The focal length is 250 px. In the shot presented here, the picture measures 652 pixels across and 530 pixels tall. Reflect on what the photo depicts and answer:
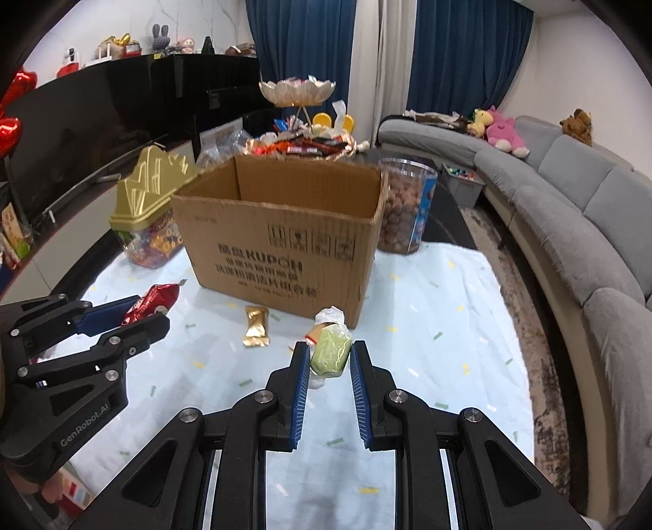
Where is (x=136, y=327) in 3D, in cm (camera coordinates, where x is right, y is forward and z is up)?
(-11.3, 11.3, -2.7)

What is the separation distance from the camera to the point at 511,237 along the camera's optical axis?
1105 mm

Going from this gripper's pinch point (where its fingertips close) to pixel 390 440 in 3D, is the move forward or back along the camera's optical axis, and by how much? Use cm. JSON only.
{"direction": "back", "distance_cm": 6.5}

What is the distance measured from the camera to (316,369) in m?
0.120

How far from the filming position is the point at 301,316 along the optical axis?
0.312m

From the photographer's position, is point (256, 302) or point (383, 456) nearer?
point (383, 456)

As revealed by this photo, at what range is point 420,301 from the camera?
13.27 inches

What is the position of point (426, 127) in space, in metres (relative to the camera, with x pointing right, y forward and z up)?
(0.739, 1.567, 1.176)

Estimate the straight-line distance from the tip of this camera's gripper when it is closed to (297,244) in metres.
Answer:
0.126

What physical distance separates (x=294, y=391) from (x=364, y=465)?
0.558ft

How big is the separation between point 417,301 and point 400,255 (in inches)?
4.08

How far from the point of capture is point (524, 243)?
0.910 m

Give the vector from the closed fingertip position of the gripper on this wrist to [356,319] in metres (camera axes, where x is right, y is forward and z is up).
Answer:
(0.030, 0.159, -0.008)

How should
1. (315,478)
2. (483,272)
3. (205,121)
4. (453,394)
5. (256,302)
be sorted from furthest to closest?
(205,121) > (483,272) > (256,302) > (453,394) > (315,478)

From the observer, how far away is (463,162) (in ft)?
5.001

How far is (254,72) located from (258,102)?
2.161 ft

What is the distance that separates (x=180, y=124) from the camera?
4.394 feet

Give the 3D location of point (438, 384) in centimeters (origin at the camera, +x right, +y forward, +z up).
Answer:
(12.2, 24.6, -11.6)

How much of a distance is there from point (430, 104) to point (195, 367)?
277.4 cm

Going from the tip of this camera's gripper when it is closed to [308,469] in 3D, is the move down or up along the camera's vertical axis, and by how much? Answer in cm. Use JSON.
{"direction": "down", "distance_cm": 13.5}

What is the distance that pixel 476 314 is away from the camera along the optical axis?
0.318 meters

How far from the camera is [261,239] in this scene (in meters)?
0.238

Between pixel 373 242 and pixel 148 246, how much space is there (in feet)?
1.206

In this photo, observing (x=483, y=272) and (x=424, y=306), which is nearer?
(x=424, y=306)

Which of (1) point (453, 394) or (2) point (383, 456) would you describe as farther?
(1) point (453, 394)

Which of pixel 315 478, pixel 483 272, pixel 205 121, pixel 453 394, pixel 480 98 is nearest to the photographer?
pixel 315 478

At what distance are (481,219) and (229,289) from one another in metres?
1.627
